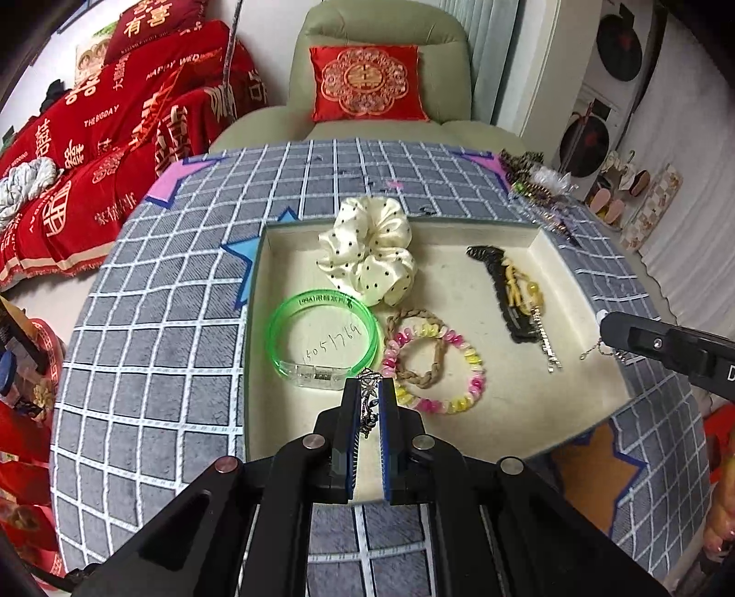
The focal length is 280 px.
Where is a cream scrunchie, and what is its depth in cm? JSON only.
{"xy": [366, 260], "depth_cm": 19.0}
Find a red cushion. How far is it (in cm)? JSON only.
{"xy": [361, 81], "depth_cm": 73.2}
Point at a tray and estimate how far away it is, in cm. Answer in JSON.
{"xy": [529, 409], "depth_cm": 17.9}
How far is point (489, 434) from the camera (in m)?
0.167
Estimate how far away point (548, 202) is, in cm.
36.0
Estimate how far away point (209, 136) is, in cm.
62.9
